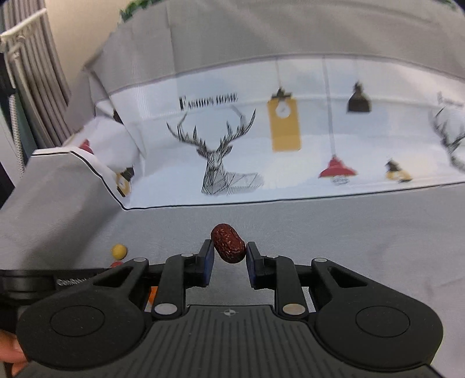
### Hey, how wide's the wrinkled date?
~0.7 in

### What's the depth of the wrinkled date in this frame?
~5.4 in

